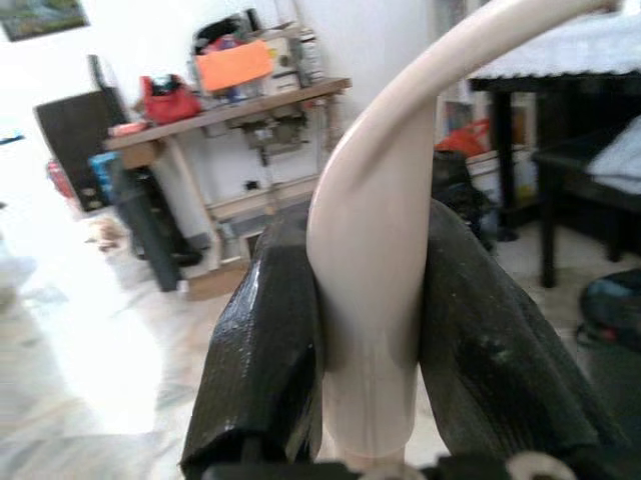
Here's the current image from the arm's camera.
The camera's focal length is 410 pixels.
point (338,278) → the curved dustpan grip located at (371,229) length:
11 mm.
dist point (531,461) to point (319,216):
63 mm.
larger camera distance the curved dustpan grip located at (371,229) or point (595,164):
Point (595,164).
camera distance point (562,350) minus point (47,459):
-998 mm.
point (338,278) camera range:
67 mm.
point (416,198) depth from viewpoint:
62 mm.
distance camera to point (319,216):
64 mm.
